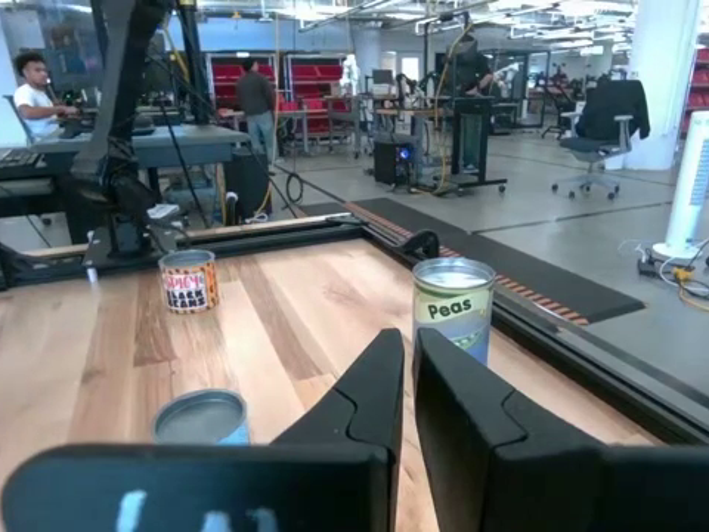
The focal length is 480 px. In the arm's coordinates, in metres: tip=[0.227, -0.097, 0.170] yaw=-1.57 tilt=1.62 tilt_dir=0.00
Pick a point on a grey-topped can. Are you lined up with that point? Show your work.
Grey-topped can: at (201, 417)
Going straight down, the gripper lands: below the image
Offset right in the image ≈ -0.137 m
Offset up in the image ≈ 0.204 m
Image right, in the arm's axes = (cos(yaw), sin(yaw)) = (cos(-1.57), sin(-1.57)) = (0.001, -1.000)
Image up, in the arm's axes = (-sin(yaw), cos(yaw)) = (1.000, 0.001)
Move = offset right × image right + offset up × image up = -0.137 × (0.001, -1.000) + 0.204 × (1.000, 0.001) = (0.204, 0.137) m
Target = tip + move = (0.227, -0.097) + (0.204, 0.137) = (0.431, 0.040) m
Length of the move = √(0.204² + 0.137²) = 0.246 m
Lined up (within 0.02 m)? 0.246 ≥ 0.02, so no
